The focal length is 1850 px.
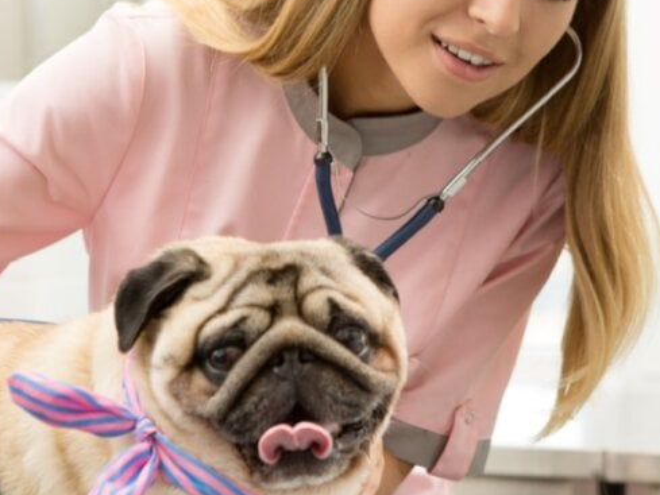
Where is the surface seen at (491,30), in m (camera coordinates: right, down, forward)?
(0.12, -0.16, 1.37)

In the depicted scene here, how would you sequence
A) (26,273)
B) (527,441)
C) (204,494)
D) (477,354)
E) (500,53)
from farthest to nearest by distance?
(26,273), (527,441), (477,354), (500,53), (204,494)

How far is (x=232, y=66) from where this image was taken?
1.57m

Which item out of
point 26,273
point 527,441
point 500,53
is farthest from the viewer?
point 26,273

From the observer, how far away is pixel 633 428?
2.62 m

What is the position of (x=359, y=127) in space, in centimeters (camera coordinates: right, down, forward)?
(3, -10, 158)

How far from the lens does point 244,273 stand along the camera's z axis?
1150mm

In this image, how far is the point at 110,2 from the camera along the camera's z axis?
350cm

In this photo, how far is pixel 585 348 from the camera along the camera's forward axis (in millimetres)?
1639

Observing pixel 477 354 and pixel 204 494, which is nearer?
pixel 204 494

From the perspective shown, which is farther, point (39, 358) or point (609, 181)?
point (609, 181)

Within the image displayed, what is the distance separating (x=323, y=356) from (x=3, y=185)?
48 cm

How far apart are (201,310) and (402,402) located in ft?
1.90

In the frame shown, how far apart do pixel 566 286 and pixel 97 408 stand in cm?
214

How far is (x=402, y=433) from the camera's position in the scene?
169 cm

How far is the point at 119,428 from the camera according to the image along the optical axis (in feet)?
3.76

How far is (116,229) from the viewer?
5.23ft

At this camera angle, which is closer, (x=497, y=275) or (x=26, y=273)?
(x=497, y=275)

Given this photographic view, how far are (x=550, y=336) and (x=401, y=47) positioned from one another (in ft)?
5.98

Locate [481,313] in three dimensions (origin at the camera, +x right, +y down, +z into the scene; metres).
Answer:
(0.14, 0.06, 1.69)

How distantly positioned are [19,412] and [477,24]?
1.49 ft

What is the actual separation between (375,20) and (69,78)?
0.26 m

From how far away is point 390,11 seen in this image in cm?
147
